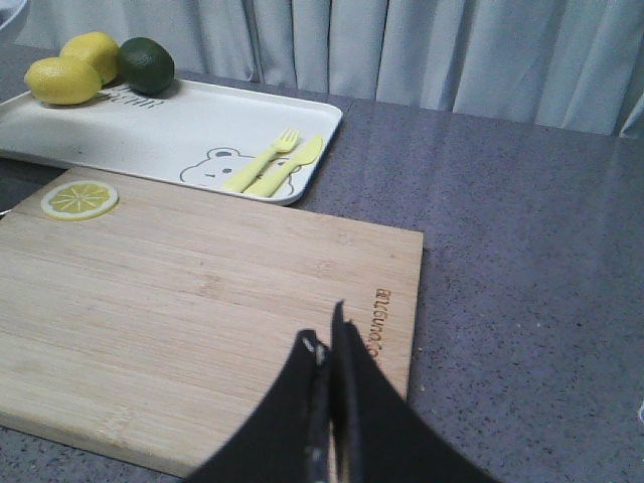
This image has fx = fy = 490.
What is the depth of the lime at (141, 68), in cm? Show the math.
True size: about 6.5 cm
Edges: (127, 83), (163, 47)
Size in pixels = sqrt((163 - 127)^2 + (83 - 47)^2) = 51 px
Depth = focal length * true size / size in pixels = 490 * 6.5 / 51 = 62.5 cm
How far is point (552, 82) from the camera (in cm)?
67.0
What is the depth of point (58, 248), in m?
0.367
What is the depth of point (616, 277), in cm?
42.0
